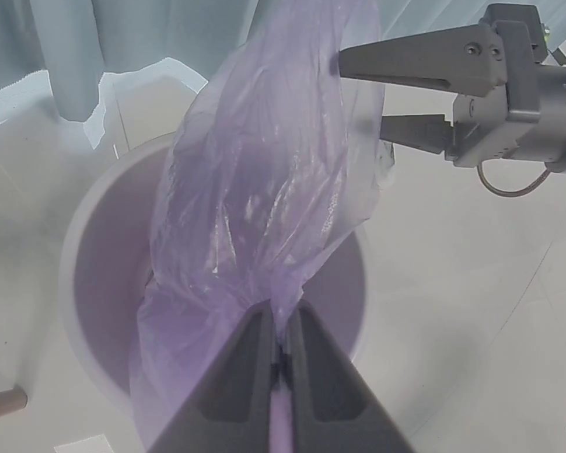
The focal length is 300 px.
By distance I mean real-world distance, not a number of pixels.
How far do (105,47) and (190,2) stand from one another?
14.4cm

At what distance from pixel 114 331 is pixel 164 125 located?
1.170 feet

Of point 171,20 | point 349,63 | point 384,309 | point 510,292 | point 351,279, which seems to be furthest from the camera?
point 510,292

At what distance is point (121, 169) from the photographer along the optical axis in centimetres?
19.8

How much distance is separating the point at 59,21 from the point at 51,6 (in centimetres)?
2.2

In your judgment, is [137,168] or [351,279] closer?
[137,168]

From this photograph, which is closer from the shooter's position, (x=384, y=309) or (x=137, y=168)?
(x=137, y=168)

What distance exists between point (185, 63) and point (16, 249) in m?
0.395

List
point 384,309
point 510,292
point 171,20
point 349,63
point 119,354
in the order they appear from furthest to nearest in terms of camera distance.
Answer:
point 510,292, point 384,309, point 171,20, point 119,354, point 349,63

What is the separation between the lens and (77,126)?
0.408 m

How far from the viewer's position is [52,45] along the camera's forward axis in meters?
0.233

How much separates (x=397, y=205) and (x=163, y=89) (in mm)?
502

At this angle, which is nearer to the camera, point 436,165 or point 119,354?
point 119,354

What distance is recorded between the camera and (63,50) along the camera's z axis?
0.248 m

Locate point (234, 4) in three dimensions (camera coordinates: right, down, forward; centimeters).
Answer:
(-6.5, -28.6, 32.2)

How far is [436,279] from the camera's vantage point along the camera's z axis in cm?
57.5

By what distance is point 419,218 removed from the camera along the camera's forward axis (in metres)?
0.607

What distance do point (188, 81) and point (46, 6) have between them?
1.006 feet

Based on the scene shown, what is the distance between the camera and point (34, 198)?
36.4 cm

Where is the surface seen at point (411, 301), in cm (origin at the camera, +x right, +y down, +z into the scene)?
(23.0, 14.4, 54.0)

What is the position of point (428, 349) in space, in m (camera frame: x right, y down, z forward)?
(0.260, 0.234, 0.524)

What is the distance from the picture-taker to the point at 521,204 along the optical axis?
75.8 cm

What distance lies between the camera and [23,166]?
1.195ft
